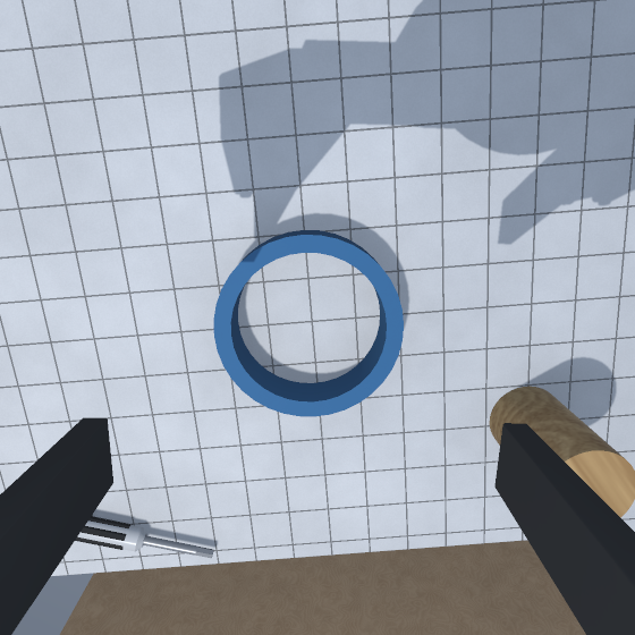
Query: Find the distance between the screwdriver at 130,538 and the point at 487,304.
Result: 24.1 centimeters
Query: camera to the cylinder at 569,443 distance pls
Result: 21.5 centimeters
Query: What depth does the camera see the screwdriver at 130,538 at?
Result: 28.1 centimeters
Query: Which would the camera see as farther away: the point at 204,572 or the point at 428,18?
Result: the point at 204,572
Query: Estimate depth: the point at 78,361.
Result: 26.5 centimeters
Query: How far would I have to move to get from the cylinder at 569,443 to the point at 416,66 in a straight line?
Result: 18.6 centimeters
Query: What's the camera's distance to the point at 416,66?
Result: 22.8 centimeters
